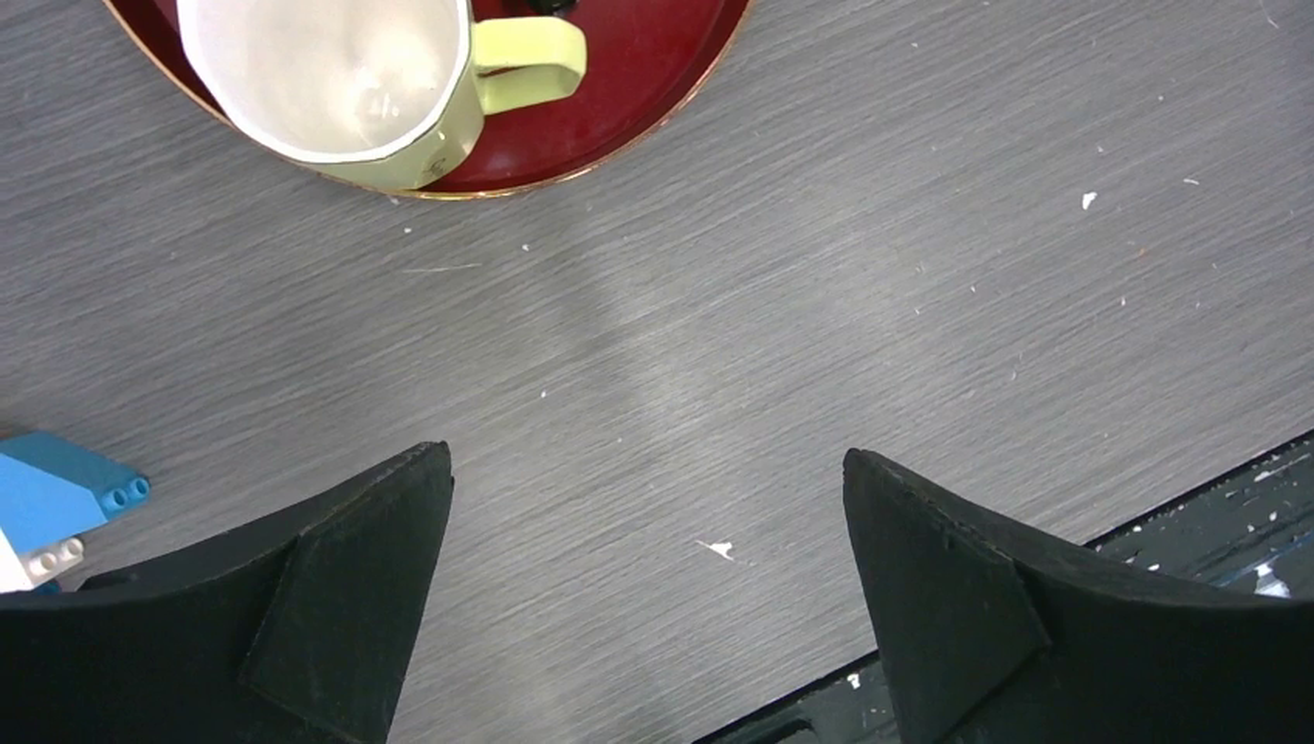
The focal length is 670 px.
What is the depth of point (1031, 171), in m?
0.362
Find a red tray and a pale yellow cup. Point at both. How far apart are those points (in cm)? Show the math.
Red tray: pixel (659, 39), depth ≈ 31.9 cm
Pale yellow cup: pixel (349, 81), depth ≈ 23.3 cm
Difference in the image plane ≈ 12.4 cm
Depth difference = 31.9 − 23.3 = 8.6 cm
Total distance = √(difference in the image plane² + depth difference²) = √(12.4² + 8.6²) = 15.1 cm
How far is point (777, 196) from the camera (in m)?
0.343
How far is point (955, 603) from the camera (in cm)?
9.4
